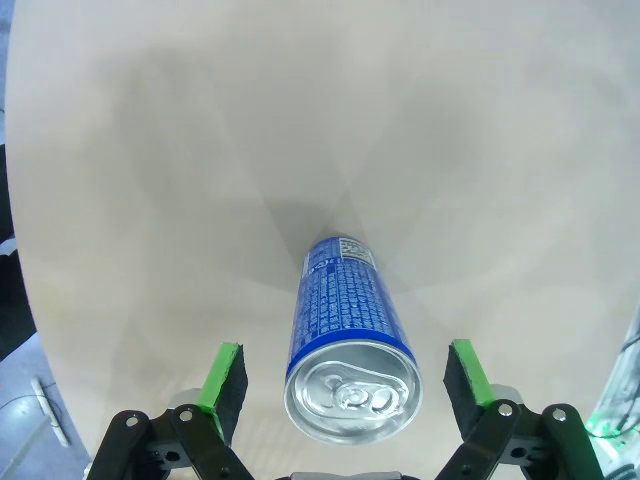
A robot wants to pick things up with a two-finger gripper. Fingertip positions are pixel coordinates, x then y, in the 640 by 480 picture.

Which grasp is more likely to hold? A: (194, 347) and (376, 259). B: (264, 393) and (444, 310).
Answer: B

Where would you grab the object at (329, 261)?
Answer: [[265, 363], [432, 342]]

